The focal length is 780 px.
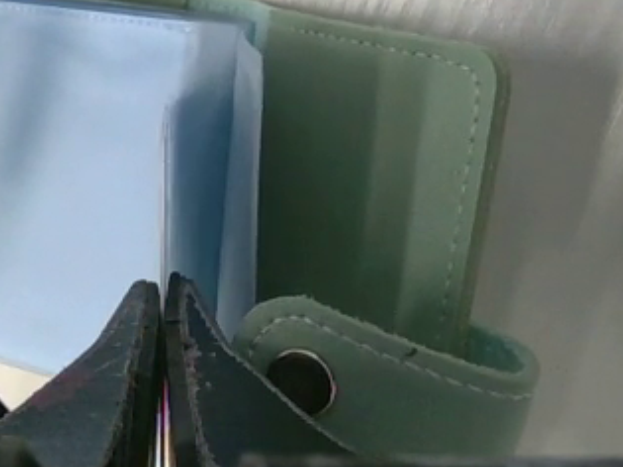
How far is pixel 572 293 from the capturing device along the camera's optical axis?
0.144 meters

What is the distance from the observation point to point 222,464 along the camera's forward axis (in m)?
0.069

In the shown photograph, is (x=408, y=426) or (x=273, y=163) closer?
(x=408, y=426)

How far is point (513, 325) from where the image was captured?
15.1 centimetres

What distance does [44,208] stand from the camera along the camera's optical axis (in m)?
0.178

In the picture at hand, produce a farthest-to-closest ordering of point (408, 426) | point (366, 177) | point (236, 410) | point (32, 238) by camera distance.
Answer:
point (32, 238) → point (366, 177) → point (408, 426) → point (236, 410)

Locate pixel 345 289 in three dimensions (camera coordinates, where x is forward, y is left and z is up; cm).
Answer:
(16.8, -0.7, -1.2)

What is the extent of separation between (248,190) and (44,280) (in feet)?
0.183

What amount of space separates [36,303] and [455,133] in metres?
0.107

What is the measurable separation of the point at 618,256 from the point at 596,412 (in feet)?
0.092

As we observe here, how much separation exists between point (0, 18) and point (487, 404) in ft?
0.434

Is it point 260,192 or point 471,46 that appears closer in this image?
point 471,46

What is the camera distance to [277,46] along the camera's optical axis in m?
0.168

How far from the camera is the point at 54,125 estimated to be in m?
0.173

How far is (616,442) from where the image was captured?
0.472 feet

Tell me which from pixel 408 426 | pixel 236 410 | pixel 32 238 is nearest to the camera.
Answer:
pixel 236 410

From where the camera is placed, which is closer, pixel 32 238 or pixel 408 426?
pixel 408 426

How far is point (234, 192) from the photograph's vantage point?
0.174 m

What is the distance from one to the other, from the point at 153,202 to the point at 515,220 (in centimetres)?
7.4

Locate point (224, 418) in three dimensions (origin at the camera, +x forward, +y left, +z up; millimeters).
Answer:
(84, 10, -20)

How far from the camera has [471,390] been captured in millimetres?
132

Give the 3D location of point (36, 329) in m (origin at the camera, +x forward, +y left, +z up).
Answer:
(0.187, 0.069, -0.024)

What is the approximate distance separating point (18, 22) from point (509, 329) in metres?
0.124
